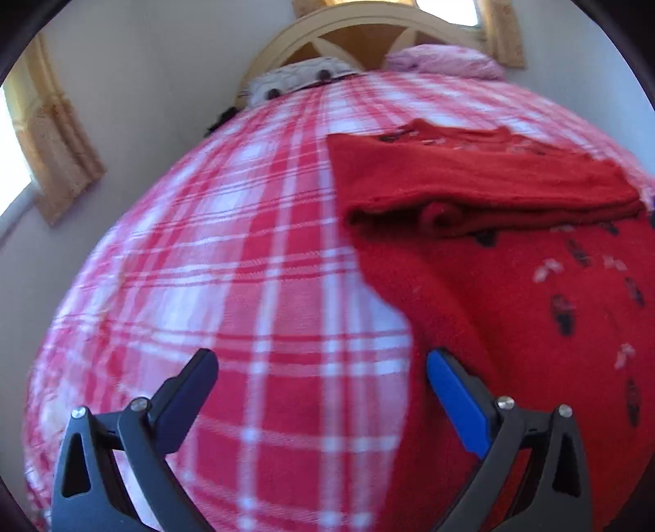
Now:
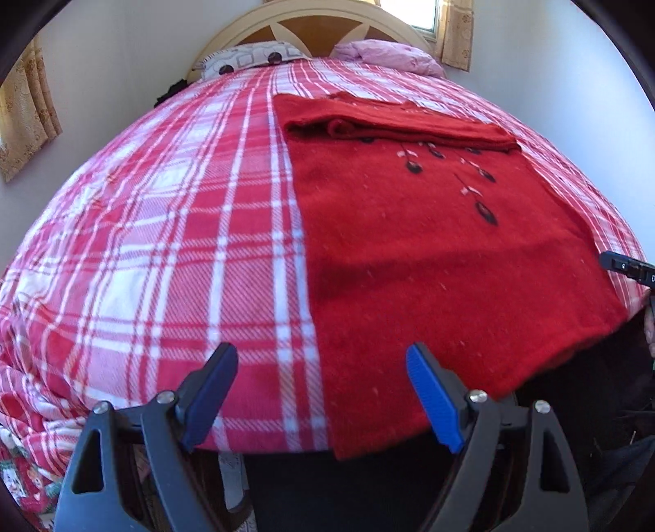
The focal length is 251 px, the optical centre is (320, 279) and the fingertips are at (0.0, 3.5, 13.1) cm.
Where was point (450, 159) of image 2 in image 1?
[595, 266]
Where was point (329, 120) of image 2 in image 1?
[422, 204]
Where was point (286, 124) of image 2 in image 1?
[348, 209]
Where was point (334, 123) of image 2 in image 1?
[431, 212]
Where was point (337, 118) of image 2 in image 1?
[436, 199]
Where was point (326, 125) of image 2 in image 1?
[416, 214]
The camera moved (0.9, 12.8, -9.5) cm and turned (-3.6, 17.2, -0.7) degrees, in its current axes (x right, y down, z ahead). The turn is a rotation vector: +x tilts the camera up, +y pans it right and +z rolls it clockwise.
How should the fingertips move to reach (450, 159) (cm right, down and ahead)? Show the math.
Same point in image 1: (595, 266)
Lens distortion: too large to triangulate
Estimated depth ≈ 24.7 cm
Right of the camera ≈ 15.7 cm
Down from the camera ≈ -14.4 cm
From the fingertips = (right, down, depth) − fingertips = (15.7, -14.4, 24.7) − (0.0, 3.5, 13.1) = (15.7, -17.9, 11.6) cm
Between the fingers? no
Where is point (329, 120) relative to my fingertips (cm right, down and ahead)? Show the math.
Same point in image 1: (422, 204)
Lens distortion: too large to triangulate
Estimated depth ≈ 24.9 cm
Right of the camera ≈ 1.1 cm
Down from the camera ≈ -18.5 cm
From the fingertips = (right, down, depth) − fingertips = (1.1, -18.5, 24.9) − (0.0, 3.5, 13.1) = (1.1, -22.0, 11.8) cm
Between the fingers? no
